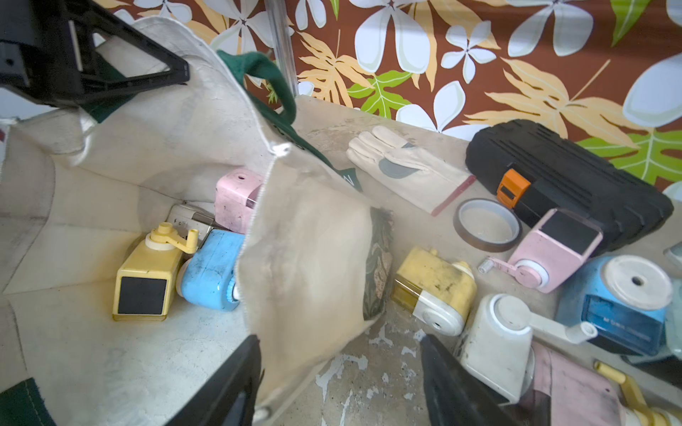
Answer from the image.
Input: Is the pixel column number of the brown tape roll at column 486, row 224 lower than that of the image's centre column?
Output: no
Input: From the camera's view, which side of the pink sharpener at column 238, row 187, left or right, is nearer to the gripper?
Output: right
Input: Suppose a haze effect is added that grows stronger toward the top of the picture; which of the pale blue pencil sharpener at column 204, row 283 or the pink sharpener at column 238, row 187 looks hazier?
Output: the pink sharpener
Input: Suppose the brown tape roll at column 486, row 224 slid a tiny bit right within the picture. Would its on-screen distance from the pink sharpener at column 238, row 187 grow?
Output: yes
